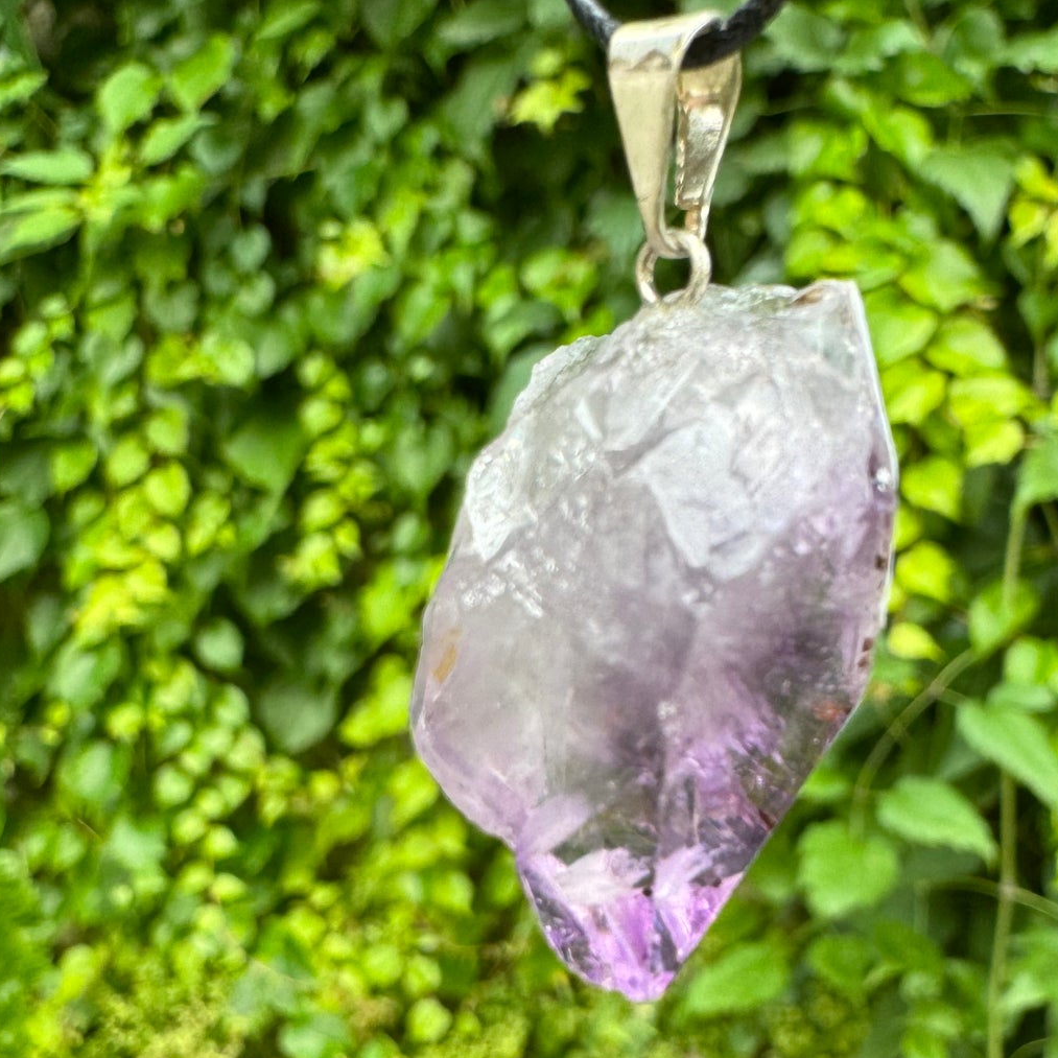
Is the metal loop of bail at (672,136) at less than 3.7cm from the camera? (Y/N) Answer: N
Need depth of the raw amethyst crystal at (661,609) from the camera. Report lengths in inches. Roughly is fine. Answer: 3in.
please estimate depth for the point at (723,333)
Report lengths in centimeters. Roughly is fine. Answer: It's about 9cm away.
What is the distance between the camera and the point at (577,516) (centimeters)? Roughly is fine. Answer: It's 9cm away.
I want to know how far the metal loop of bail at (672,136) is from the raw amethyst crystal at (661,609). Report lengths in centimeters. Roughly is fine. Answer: Somewhere around 2cm.
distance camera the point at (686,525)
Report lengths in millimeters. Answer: Roughly 85mm.
